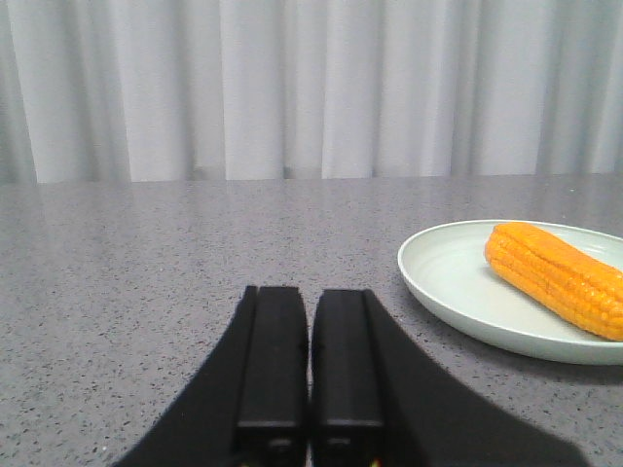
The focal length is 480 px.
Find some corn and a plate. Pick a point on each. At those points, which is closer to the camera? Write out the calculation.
Corn: at (574, 284), depth ≈ 30.2 cm
Plate: at (446, 271), depth ≈ 38.1 cm
Compare the depths: 30.2 < 38.1
Closer: corn
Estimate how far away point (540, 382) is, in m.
0.259
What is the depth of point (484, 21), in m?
0.659
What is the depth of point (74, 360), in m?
0.288
